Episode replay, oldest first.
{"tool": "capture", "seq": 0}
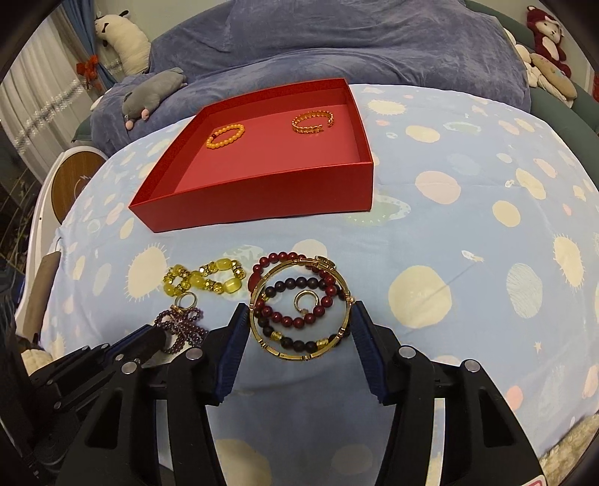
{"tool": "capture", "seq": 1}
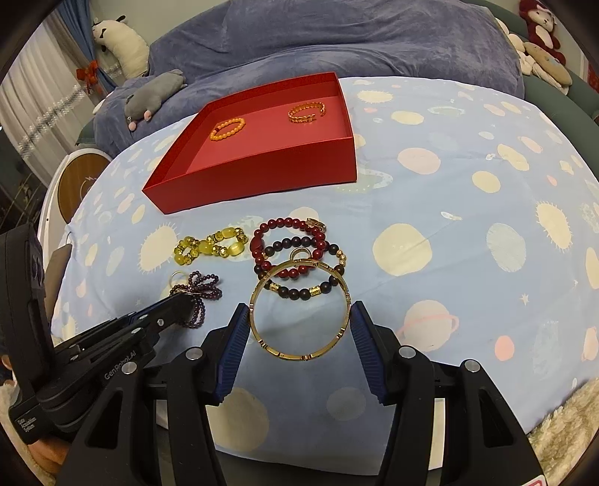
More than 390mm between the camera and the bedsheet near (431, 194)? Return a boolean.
False
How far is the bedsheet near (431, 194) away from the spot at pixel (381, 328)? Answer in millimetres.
151mm.
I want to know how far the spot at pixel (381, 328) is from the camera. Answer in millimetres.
94mm.
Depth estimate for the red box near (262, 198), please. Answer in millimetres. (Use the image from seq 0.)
183mm.
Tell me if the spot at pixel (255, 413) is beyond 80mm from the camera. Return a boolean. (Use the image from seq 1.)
True
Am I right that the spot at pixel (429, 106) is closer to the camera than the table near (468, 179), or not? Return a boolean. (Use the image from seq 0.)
False
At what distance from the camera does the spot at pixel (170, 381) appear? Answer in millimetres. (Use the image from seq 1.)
59mm.
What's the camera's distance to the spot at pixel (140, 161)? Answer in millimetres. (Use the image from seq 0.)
384mm.
